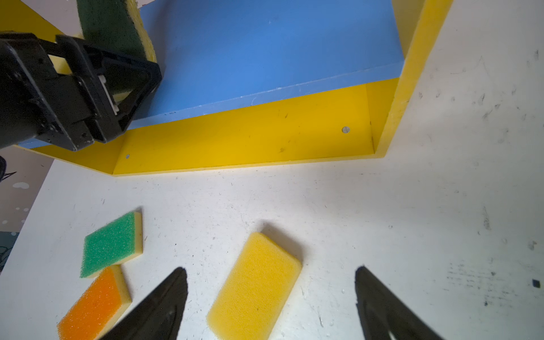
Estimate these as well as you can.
Question: Estimate the distance between the camera and the yellow block at pixel column 255, row 285. Answer in centimetres. Answer in JSON.
Answer: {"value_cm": 22.2}

Question: 10 cm: is the point at column 454, row 112 farther than that from the camera? Answer in JSON.
Answer: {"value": true}

Question: How far is it from the yellow block at pixel column 255, row 285 over to the point at column 105, row 57 (centimetres)? Answer in JSON.
Answer: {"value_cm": 24.4}

Question: What distance is the point at column 254, row 172 from the camera at (centimetres)? Answer in JSON.
Answer: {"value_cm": 29.5}

Question: In terms of depth, which comes first from the camera: the point at column 246, row 34 or the point at column 186, row 26? Answer in JSON.
Answer: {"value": "point at column 246, row 34"}

Question: Depth check: which is nearer the camera, the point at column 282, row 149 or the point at column 105, row 57? Answer in JSON.
Answer: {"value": "point at column 105, row 57"}

Question: Guess how far the point at column 399, row 43 is from the lens. Answer in centimetres. Answer in JSON.
Answer: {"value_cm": 12.2}

Question: Measure the straight-line distance from the point at column 399, row 43 to the point at column 246, row 34. Answer in centimetres. Answer in JSON.
Answer: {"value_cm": 12.6}

